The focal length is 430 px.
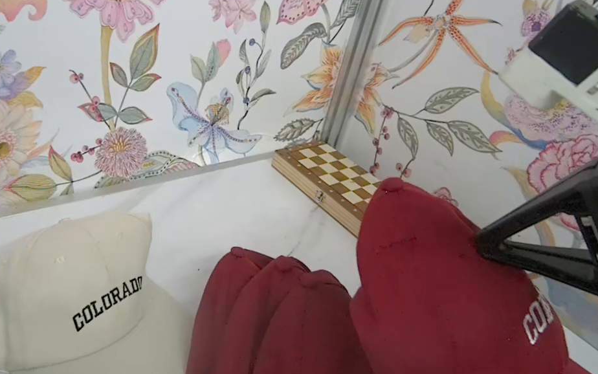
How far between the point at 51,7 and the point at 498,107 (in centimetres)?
66.7

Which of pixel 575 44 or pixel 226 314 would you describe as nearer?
pixel 575 44

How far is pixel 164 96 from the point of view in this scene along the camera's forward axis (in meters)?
0.672

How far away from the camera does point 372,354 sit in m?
0.297

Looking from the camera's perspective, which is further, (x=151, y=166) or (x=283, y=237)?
(x=151, y=166)

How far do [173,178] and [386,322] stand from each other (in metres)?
0.490

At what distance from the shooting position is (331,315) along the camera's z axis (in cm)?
39.7

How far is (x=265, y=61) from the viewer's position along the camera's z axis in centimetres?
77.8

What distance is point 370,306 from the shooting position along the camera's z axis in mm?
305

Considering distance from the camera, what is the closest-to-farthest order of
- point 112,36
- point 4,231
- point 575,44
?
point 575,44 < point 4,231 < point 112,36

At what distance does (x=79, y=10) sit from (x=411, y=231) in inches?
18.64

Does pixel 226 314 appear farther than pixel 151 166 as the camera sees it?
No

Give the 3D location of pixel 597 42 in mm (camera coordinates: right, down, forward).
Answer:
(137, -65, 242)

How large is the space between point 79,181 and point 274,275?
39.0 cm

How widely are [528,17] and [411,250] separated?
53.0 cm

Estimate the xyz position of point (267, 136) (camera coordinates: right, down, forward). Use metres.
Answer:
(-0.070, -0.095, 0.879)

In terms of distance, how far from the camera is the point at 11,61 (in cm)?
48.5

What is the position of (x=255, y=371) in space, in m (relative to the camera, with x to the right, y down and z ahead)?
(-0.040, 0.145, 0.374)

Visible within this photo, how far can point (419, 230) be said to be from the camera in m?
0.325

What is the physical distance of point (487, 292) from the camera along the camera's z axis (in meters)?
0.303

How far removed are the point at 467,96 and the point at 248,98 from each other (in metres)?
0.360

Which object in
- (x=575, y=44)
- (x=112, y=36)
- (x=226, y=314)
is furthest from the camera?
(x=112, y=36)

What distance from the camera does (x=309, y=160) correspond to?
792 millimetres
